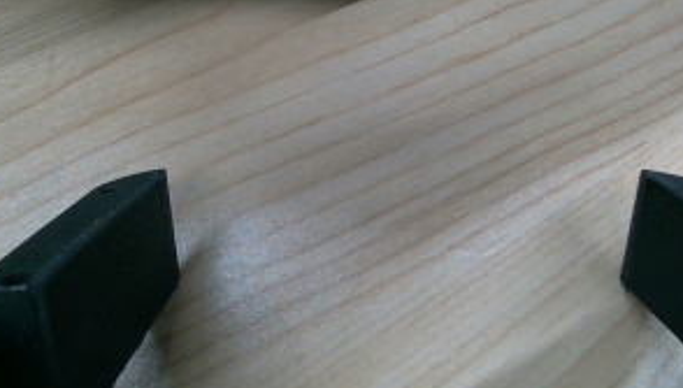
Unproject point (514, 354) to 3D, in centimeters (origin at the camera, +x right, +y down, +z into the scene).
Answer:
(4.5, 4.1, 13.2)

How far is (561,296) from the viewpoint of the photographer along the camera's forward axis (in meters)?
0.138

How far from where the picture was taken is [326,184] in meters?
0.153

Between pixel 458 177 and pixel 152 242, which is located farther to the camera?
pixel 458 177

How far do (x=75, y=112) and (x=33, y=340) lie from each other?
119mm

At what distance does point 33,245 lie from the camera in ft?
0.242

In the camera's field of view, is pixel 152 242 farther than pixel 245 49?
No

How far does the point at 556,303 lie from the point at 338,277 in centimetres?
5.9

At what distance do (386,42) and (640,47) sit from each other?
90 millimetres

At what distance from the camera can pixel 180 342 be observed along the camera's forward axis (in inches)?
5.29

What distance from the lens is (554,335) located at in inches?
5.25

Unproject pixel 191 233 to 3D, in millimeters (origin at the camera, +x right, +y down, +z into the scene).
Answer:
(-43, 11, 147)

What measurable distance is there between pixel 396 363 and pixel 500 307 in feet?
0.105

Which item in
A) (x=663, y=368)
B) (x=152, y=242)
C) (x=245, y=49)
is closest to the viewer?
(x=152, y=242)

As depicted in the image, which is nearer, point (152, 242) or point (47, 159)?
point (152, 242)

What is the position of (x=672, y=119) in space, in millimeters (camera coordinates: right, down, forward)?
(108, -24, 161)

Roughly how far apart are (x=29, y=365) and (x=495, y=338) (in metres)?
0.106

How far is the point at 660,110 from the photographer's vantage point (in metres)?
0.162

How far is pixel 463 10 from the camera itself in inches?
7.15

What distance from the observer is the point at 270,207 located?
0.492 feet

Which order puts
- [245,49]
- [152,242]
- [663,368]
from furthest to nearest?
[245,49]
[663,368]
[152,242]

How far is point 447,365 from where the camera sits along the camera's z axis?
131 millimetres

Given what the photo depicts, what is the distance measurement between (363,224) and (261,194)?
3.2 centimetres
